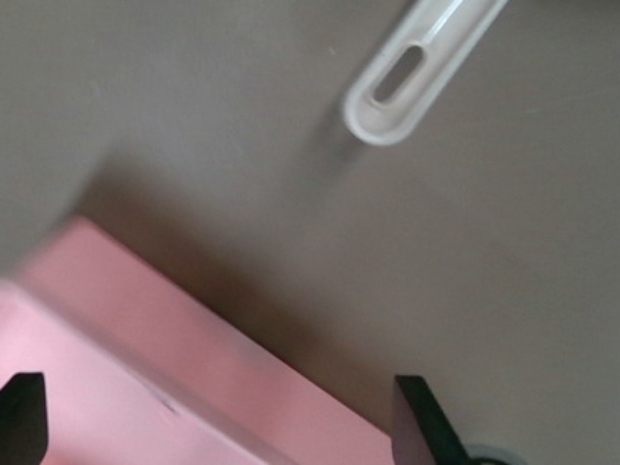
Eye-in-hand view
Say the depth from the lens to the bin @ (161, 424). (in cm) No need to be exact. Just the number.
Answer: 49
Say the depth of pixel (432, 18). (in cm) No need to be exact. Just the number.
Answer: 29
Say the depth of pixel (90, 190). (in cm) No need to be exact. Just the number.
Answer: 39
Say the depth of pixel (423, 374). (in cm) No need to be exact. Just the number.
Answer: 44
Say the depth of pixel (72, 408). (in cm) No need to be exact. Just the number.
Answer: 49
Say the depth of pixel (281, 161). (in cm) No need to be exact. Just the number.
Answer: 37
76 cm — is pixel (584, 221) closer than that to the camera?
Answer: Yes.
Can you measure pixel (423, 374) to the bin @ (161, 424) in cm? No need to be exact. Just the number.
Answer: 22
